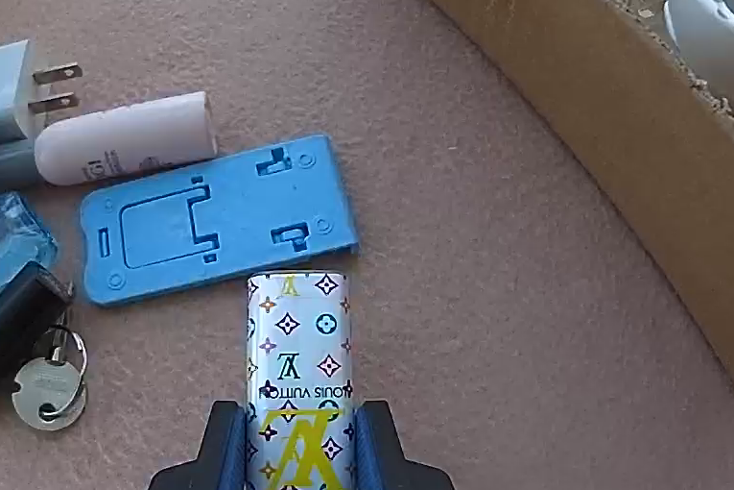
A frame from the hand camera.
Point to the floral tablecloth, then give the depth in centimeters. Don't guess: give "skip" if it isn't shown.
skip
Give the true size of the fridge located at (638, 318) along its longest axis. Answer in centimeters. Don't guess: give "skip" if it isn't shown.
skip
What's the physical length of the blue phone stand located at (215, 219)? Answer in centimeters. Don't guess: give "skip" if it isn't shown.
7.7cm
